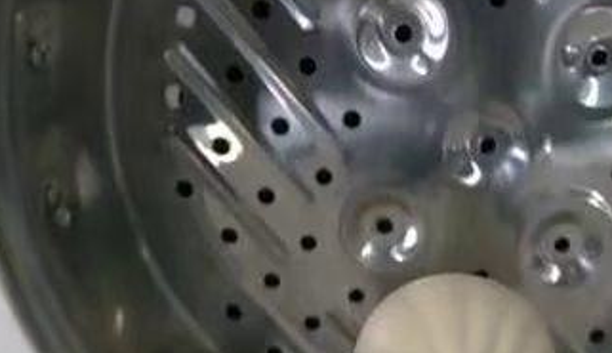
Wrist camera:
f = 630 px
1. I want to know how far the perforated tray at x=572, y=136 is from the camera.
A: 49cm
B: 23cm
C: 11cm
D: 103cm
B
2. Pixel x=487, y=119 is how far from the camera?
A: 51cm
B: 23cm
B
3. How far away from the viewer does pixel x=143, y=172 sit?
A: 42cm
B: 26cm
B
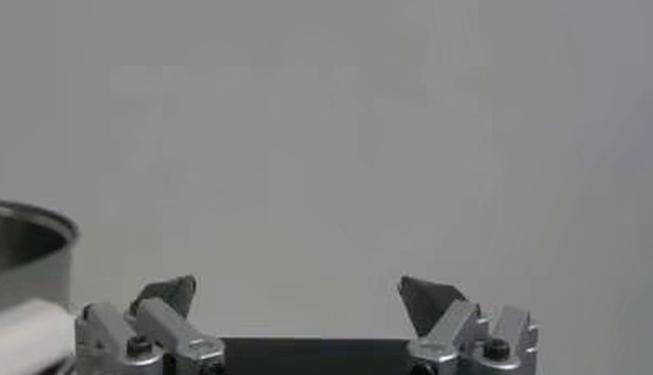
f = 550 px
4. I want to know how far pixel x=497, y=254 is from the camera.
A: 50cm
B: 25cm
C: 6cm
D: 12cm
A
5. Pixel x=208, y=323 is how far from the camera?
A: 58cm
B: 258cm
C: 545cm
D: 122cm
A
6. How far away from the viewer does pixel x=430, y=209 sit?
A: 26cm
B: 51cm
B
